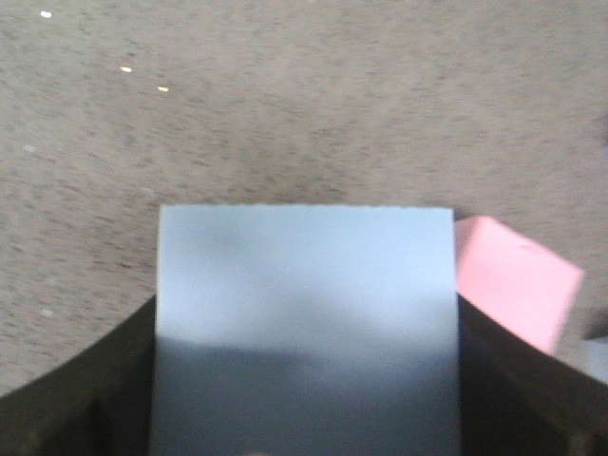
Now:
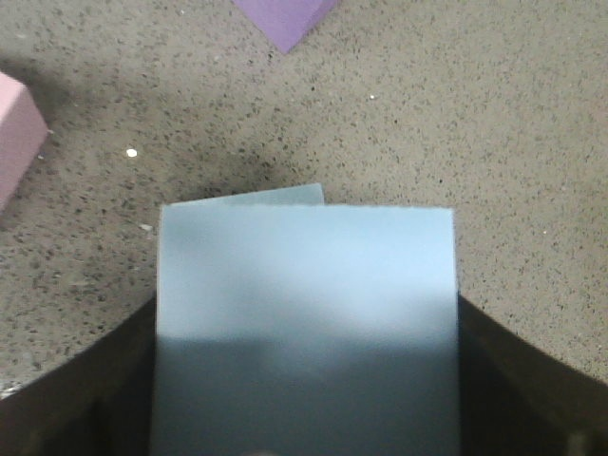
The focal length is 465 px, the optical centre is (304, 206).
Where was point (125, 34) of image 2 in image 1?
[555, 200]
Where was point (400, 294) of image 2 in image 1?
moved
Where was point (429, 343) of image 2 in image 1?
moved
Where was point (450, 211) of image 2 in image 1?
moved
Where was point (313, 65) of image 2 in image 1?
out of view
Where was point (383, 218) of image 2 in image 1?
moved
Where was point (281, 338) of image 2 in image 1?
moved
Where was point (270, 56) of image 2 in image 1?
out of view
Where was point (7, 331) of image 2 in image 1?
hidden
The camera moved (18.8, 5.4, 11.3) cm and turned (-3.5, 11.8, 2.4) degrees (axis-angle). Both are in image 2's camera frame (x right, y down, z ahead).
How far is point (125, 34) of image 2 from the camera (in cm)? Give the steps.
Same point in image 1: (555, 200)
Lens distortion: small
Without the rotation = (555, 200) rotated by (3.5, -11.8, -2.4) degrees = (442, 165)
Shift in x = 442 - 125 = 317 px
Pixels from centre = 442 - 304 = 138 px
Depth = (focal length * move right - pixels from centre * move ahead) / shift = (465 * 18.8 - 138 * 11.3) / 317 = (8742 - 1559.4) / 317 = 7182.6 / 317 = 22.7 cm
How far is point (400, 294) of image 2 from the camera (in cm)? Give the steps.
Same point in image 1: it moved, so can't triangulate
Estimated depth: about 9.4 cm
